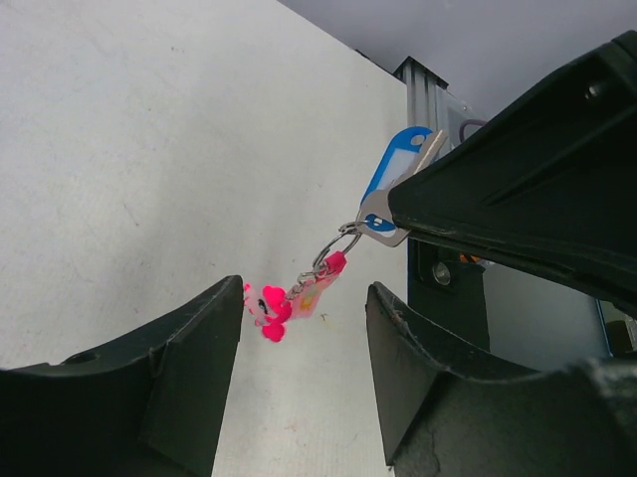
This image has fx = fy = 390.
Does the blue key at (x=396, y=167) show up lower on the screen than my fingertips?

no

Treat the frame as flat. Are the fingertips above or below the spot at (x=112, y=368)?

above

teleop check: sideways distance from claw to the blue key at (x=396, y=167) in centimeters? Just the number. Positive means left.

-4.0

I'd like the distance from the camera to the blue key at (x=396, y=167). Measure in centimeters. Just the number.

17.7

